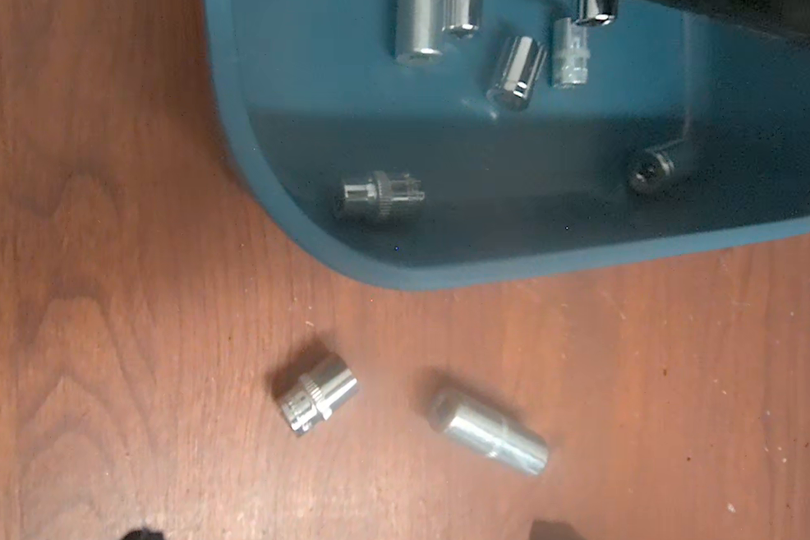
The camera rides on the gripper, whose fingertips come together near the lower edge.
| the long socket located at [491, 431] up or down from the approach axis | down |
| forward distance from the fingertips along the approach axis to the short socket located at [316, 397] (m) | 0.073 |
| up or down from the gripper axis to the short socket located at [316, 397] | down |
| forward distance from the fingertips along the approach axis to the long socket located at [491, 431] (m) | 0.087 |
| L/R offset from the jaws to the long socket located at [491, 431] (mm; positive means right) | 50 |
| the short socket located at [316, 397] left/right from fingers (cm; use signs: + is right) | -1.2 |
